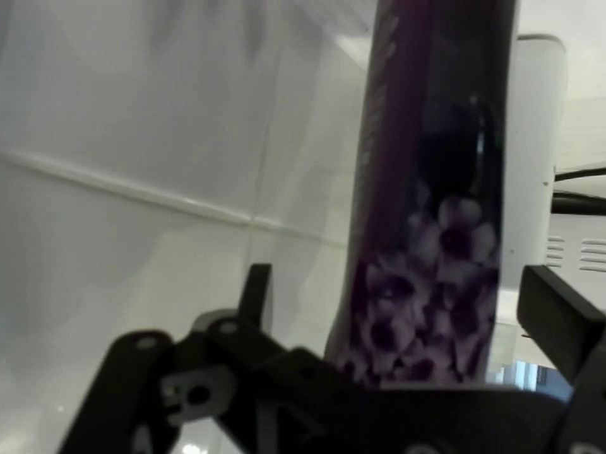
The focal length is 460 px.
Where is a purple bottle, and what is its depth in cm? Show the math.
Position in the image: (413, 323)
Edge pixels: (355, 180), (501, 202)
Span in the image = √((501 − 355)² + (202 − 180)²) = 148 px
Real span ≈ 4.3 cm
Distance from the camera = focal length × real span / span in the image = 460 × 4.3 / 148 = 13.4 cm
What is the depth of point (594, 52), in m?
0.23
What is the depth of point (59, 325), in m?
0.14
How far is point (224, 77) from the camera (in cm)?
18.7
